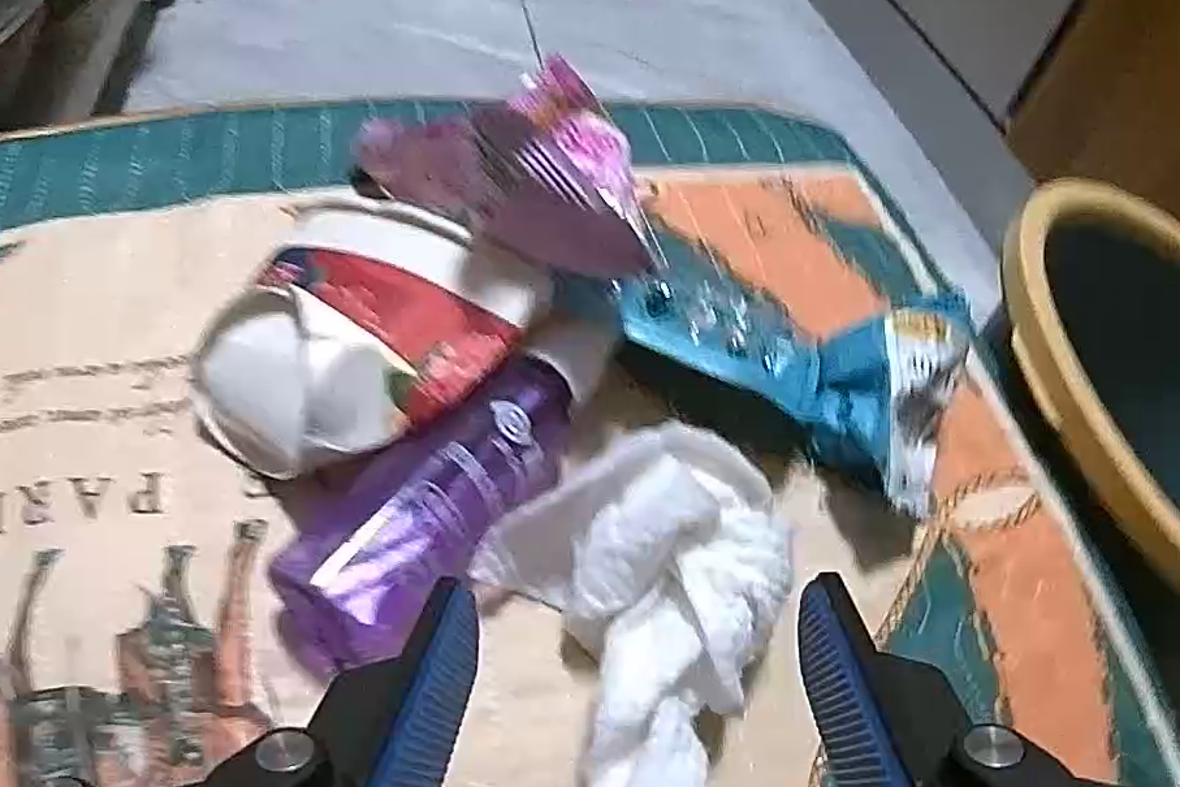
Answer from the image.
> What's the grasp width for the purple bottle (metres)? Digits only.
0.030
